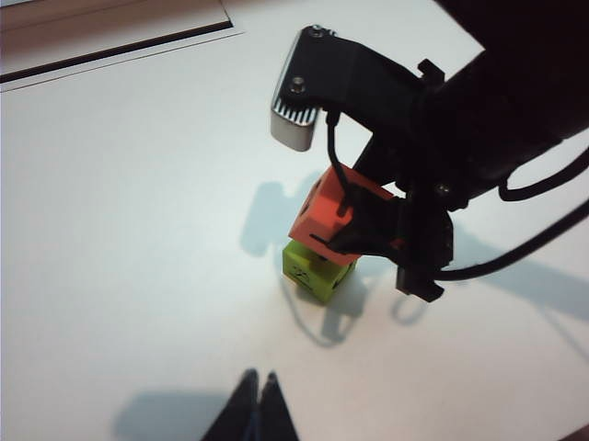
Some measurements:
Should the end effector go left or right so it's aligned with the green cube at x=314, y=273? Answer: right
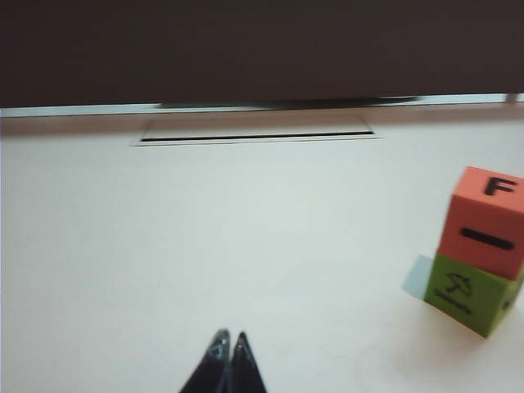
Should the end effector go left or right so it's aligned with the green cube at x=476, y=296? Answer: right
